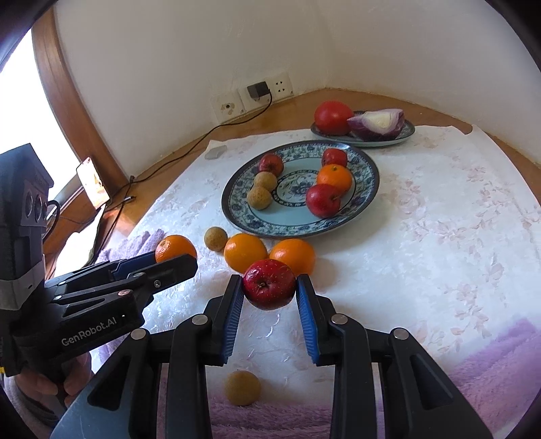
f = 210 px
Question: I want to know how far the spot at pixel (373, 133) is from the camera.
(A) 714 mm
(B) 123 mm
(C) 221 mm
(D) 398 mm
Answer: C

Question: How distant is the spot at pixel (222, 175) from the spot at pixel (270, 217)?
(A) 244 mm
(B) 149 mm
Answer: B

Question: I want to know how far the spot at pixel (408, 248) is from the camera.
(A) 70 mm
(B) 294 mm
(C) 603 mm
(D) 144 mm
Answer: D

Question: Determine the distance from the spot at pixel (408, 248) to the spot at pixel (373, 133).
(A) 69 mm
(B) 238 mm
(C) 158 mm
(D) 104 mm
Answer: C

